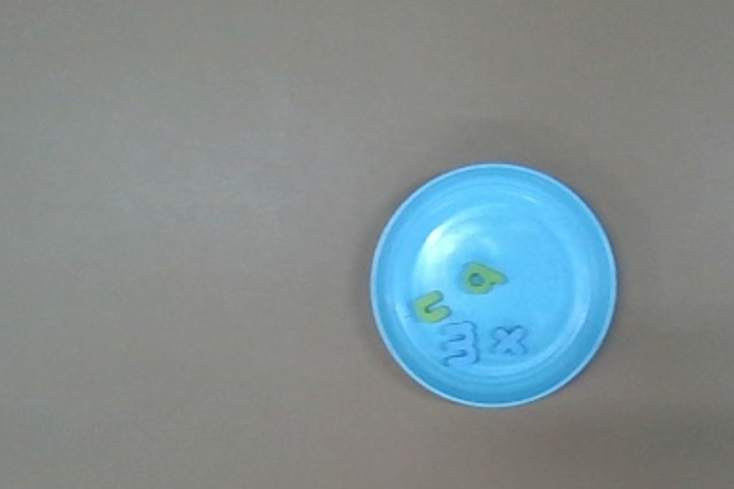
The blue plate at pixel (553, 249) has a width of 20 cm.
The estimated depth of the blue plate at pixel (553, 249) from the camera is 62 cm.
